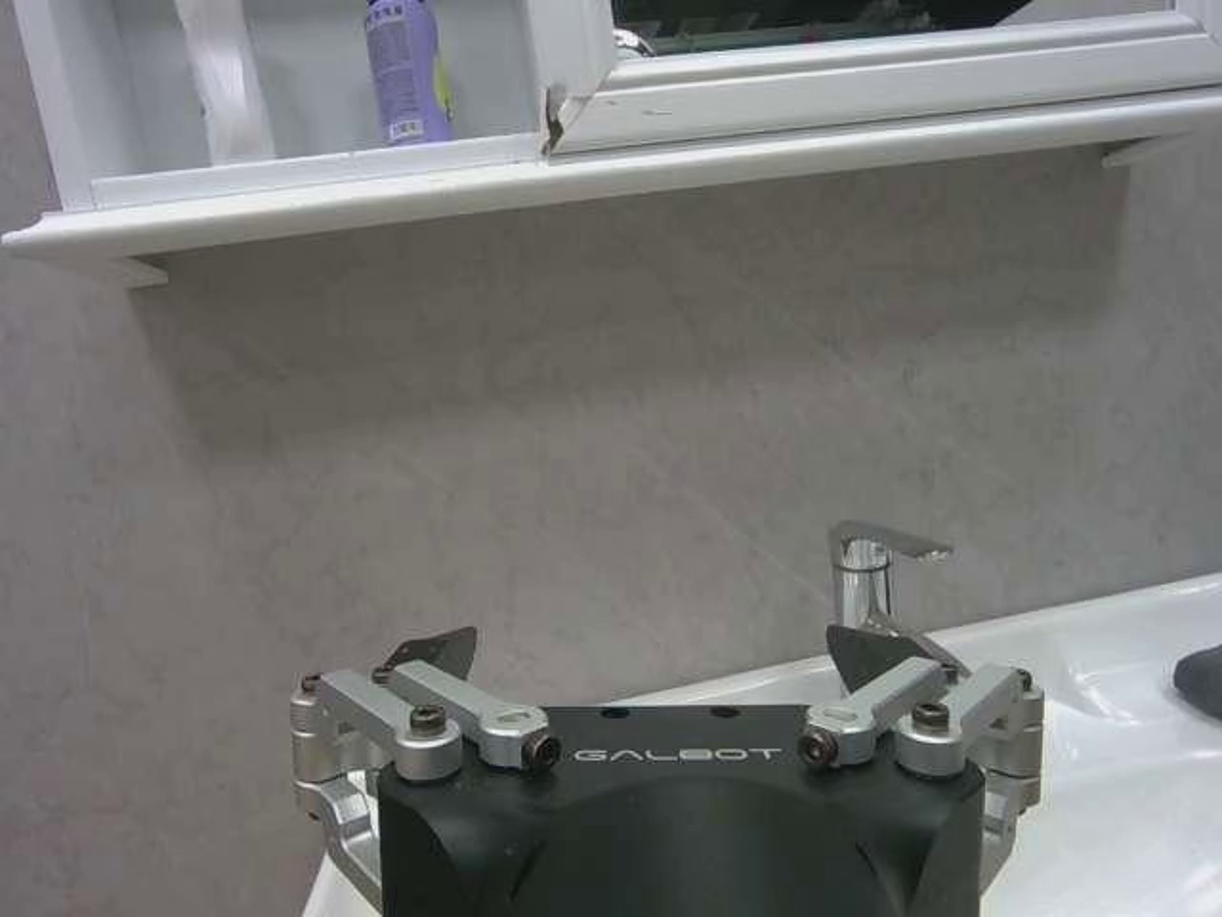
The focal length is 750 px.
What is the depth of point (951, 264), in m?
0.602
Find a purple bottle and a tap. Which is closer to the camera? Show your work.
Purple bottle: at (422, 81), depth ~ 45.2 cm
Tap: at (863, 545), depth ~ 51.1 cm
Comparison: 45.2 < 51.1
Closer to the camera: purple bottle
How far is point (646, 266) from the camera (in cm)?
56.3
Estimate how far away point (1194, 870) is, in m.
0.498
